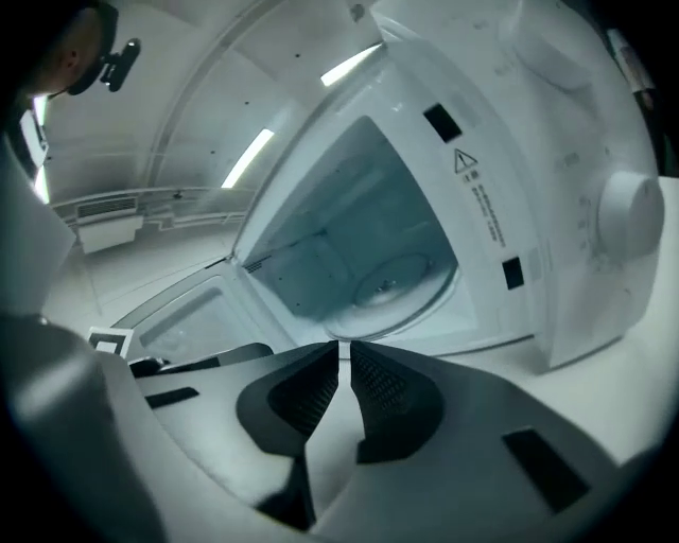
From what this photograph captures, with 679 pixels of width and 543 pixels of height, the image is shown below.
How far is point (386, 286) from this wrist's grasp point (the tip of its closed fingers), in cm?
18.9

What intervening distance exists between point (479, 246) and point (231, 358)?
0.209 m

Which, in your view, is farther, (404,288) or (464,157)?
(404,288)

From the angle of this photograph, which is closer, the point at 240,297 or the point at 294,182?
the point at 294,182

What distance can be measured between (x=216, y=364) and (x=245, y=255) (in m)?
0.180

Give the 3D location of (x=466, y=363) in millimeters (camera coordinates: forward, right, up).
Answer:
(113, 117, -92)

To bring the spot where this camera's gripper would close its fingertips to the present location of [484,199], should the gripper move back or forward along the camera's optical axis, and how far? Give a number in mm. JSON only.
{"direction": "back", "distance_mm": 34}

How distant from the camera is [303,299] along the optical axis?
331 millimetres

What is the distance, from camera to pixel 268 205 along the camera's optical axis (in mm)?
162

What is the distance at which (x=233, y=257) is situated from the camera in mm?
247

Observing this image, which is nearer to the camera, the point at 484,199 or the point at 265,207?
the point at 484,199

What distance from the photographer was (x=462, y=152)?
0.222 feet

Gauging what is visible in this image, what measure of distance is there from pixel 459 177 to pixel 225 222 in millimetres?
4020

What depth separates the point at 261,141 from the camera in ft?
6.022

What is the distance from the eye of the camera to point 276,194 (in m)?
0.150

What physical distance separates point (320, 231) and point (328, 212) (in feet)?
0.228

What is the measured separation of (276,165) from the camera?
134 millimetres

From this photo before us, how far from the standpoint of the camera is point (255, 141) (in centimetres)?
181.0

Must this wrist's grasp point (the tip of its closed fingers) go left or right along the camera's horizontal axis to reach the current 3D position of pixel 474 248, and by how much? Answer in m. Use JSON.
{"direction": "right", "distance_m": 0.095}

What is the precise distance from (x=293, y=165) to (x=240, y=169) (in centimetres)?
287.5

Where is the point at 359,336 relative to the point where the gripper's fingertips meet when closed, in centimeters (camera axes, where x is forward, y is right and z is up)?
(7.0, 2.8, -3.0)

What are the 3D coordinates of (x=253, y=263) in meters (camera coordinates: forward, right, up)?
(0.266, -0.157, 0.002)

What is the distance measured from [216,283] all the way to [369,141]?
10.81 inches

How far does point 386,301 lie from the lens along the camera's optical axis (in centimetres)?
22.6

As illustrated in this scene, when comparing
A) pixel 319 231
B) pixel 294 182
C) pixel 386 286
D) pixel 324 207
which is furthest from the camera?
pixel 319 231

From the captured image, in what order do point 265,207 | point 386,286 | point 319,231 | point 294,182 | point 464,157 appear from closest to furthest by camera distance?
point 464,157 < point 294,182 < point 265,207 < point 386,286 < point 319,231

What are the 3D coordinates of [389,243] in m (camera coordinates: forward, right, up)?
(0.366, 0.115, 0.051)
